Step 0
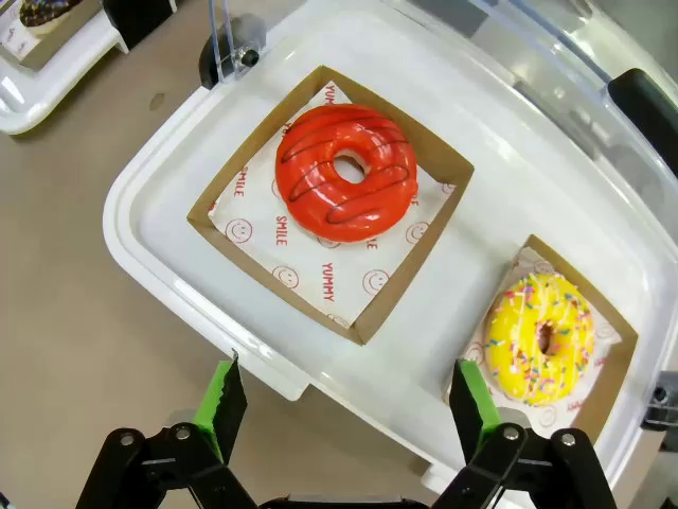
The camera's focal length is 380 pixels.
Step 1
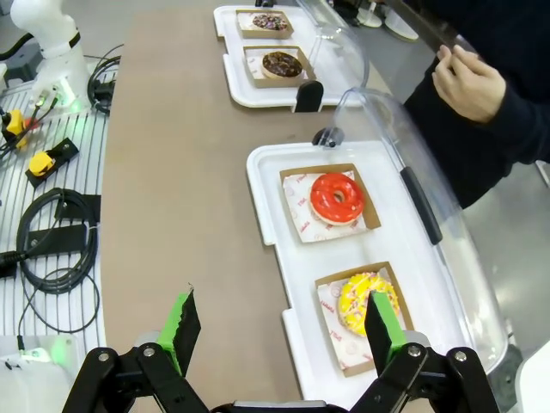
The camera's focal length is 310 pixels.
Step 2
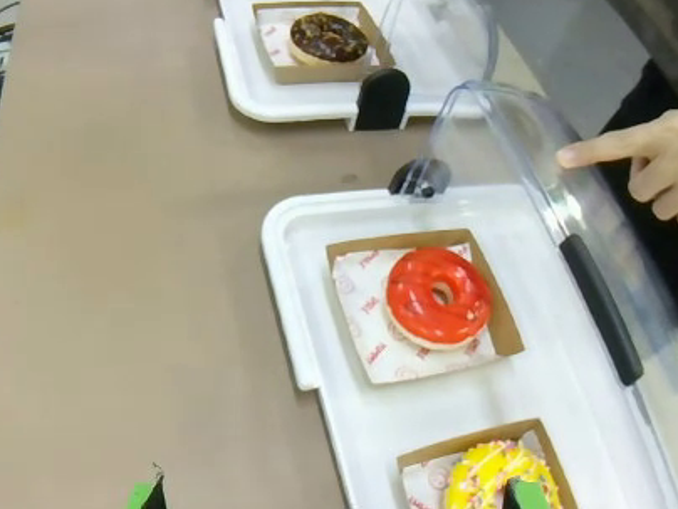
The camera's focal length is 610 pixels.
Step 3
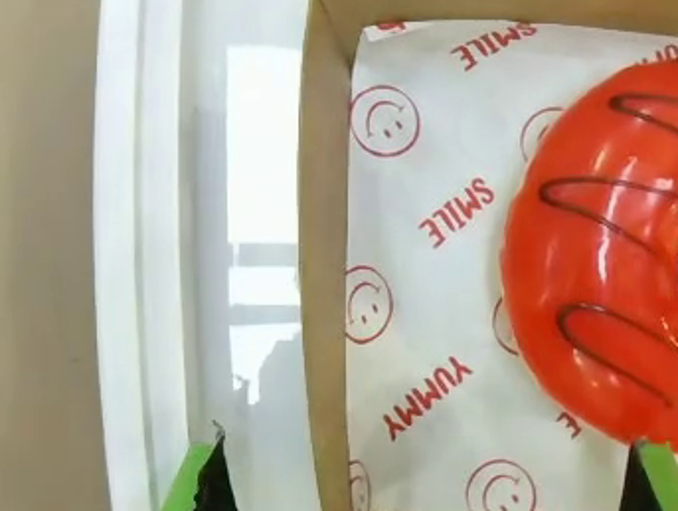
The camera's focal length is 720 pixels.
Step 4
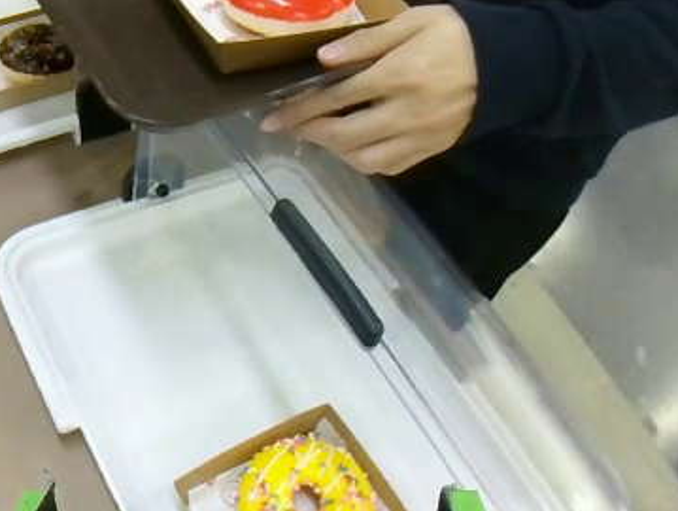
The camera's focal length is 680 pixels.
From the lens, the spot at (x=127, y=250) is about 547 mm away.
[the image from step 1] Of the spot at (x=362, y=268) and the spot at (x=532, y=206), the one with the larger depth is the spot at (x=532, y=206).
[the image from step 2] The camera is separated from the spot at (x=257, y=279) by 517 mm.
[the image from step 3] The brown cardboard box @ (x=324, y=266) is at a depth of 159 mm.
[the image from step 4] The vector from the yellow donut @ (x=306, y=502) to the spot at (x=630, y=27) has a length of 382 mm.
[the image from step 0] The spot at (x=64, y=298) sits 227 mm from the camera.
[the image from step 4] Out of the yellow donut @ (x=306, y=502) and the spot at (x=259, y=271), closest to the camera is the yellow donut @ (x=306, y=502).
